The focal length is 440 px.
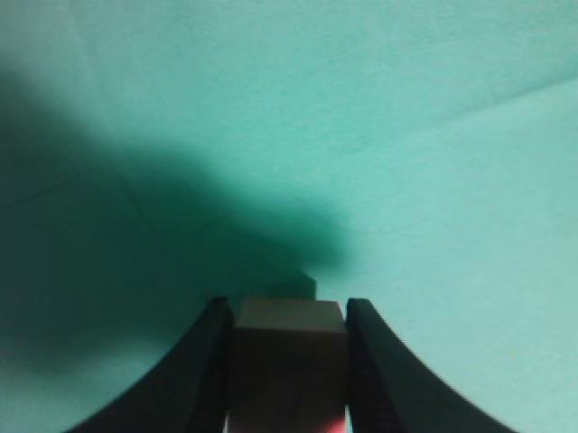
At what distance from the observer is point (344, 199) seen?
0.489 ft

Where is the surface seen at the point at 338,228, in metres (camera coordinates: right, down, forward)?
(0.016, 0.010, 0.149)

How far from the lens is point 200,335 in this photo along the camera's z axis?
0.10 m

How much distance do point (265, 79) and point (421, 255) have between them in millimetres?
79

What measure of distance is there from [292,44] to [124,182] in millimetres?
71

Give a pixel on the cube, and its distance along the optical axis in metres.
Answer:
(287, 362), 0.103 metres

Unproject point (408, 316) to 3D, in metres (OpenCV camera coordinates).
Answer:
(0.040, 0.040, 0.152)

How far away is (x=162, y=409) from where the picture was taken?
0.229 feet

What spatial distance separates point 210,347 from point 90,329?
0.07 m

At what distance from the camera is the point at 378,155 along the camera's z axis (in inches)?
5.87

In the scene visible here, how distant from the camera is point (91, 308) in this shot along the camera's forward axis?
145mm

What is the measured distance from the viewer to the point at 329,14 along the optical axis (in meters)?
0.15

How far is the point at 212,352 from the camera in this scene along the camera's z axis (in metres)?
0.09

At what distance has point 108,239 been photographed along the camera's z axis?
14.5 centimetres

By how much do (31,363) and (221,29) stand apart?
0.411ft
